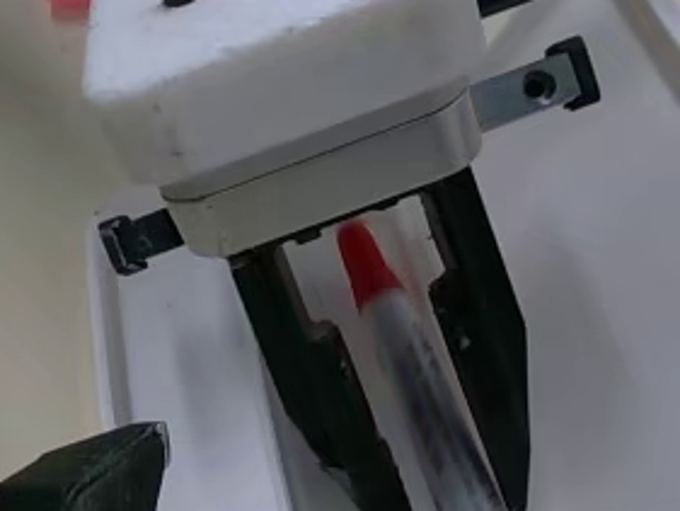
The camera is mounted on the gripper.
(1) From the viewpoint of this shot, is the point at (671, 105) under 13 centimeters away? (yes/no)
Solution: no
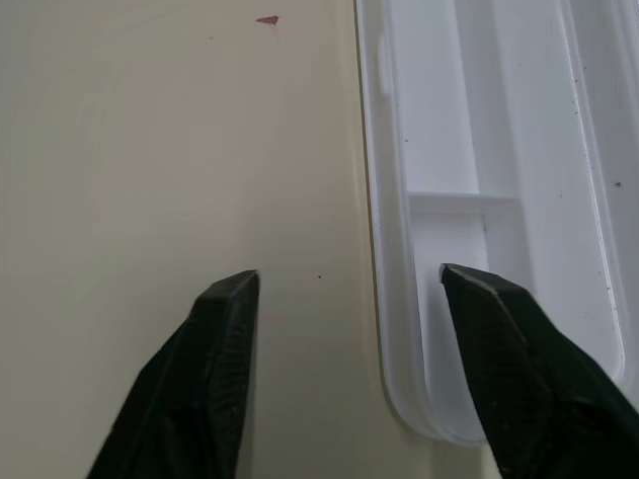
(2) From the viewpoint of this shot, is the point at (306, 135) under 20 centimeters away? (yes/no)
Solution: yes
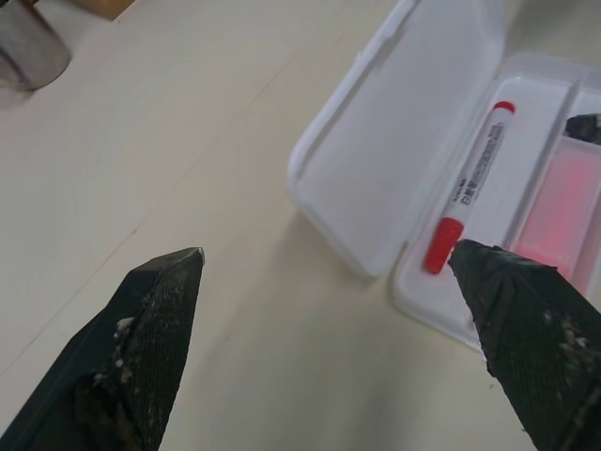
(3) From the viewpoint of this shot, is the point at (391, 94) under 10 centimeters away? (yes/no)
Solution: no
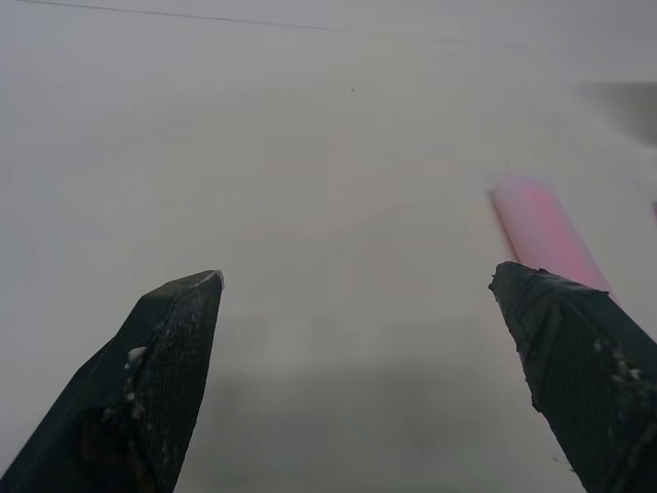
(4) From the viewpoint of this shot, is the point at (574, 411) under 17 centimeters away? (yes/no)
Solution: yes
